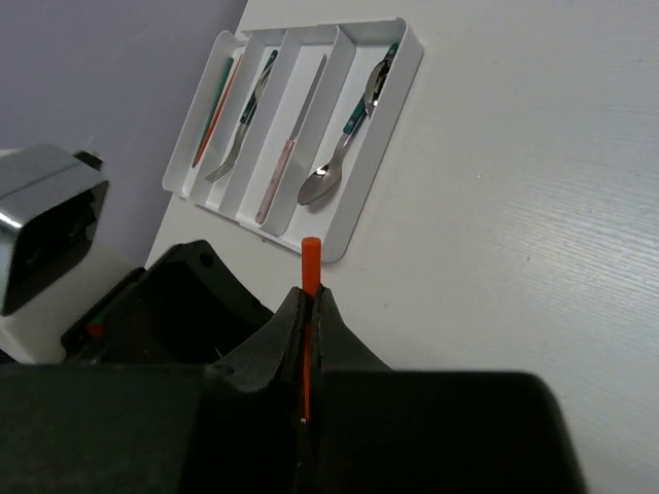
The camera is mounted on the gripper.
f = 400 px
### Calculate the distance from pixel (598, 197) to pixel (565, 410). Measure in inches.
6.6 inches.

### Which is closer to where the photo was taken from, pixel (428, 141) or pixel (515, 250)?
Pixel (515, 250).

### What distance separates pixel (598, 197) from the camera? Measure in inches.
12.4 inches.

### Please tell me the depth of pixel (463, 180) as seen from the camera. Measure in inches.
15.1 inches.

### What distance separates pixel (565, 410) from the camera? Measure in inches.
11.8 inches.

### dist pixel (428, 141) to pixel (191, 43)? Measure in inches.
18.6 inches.

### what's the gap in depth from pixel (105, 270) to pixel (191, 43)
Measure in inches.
19.2 inches.

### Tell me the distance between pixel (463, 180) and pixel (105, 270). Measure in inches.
12.5 inches.

